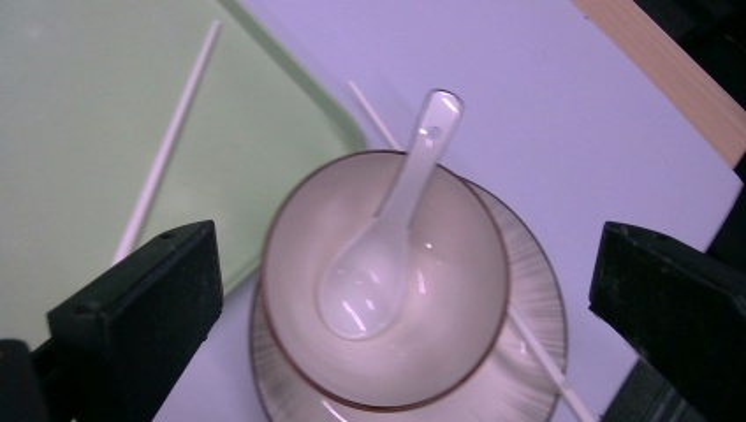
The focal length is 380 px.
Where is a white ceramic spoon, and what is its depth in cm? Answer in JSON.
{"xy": [387, 245], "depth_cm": 20.0}
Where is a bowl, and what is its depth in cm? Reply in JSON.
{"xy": [458, 291], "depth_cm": 20.7}
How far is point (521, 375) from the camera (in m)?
0.229
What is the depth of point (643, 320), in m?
0.078
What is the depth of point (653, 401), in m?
0.253
